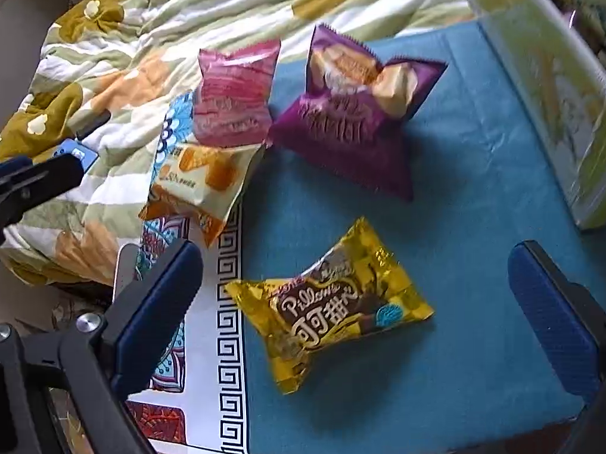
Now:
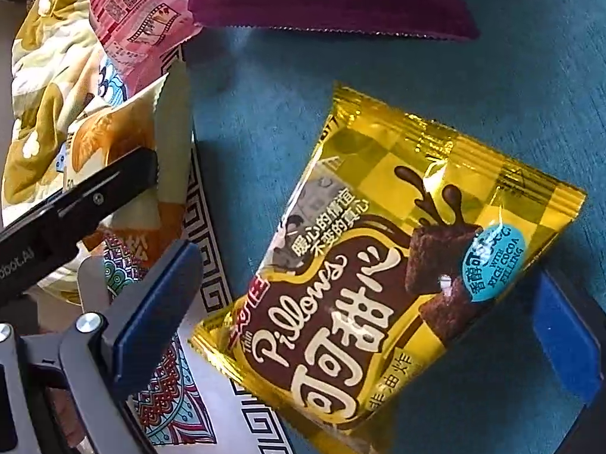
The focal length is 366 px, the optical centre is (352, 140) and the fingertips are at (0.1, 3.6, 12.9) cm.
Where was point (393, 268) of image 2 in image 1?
[354, 299]
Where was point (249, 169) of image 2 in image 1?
[277, 225]
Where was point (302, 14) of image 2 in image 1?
[334, 164]
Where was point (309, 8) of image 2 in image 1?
[339, 163]
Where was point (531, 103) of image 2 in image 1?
[424, 240]
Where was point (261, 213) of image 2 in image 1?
[278, 250]
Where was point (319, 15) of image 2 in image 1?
[343, 170]
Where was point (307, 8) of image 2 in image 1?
[339, 163]
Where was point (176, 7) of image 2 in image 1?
[260, 122]
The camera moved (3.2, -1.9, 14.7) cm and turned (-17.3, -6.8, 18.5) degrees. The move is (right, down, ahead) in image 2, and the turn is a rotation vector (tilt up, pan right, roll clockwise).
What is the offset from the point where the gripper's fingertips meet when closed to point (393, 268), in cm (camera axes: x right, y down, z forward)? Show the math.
Match in image 1: (354, 299)
Lens distortion: too large to triangulate
Depth by eye: about 9.0 cm
Right of the camera: about 1.0 cm
Down from the camera: about 3.3 cm
From the fingertips = (right, down, depth) - fingertips = (1.0, 3.3, 9.0) - (0.1, 3.6, 12.9) = (0.9, -0.3, -3.9) cm
Would closing now pinch that exact spot? maybe
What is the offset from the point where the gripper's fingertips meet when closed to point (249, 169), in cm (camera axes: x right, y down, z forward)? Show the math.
Match in image 1: (277, 225)
Lens distortion: small
With the camera's turn undone = (277, 225) rotated by (17.3, 6.8, -18.5) degrees = (335, 126)
Shift in x = 335 - 249 = 86 px
Pixels from centre = 335 - 352 = -17 px
Depth = (focal length * move right - pixels from centre * move ahead) / shift = (366 * 3.2 - (-17) * 14.7) / 86 = (1171.2 - (-249.9)) / 86 = 1421.1 / 86 = 16.5 cm
Right of the camera: about -4.8 cm
Down from the camera: about 1.3 cm
From the fingertips = (right, down, depth) - fingertips = (-4.8, 1.3, 16.5) - (0.1, 3.6, 12.9) = (-4.9, -2.3, 3.6) cm
Would closing now pinch that exact spot? no
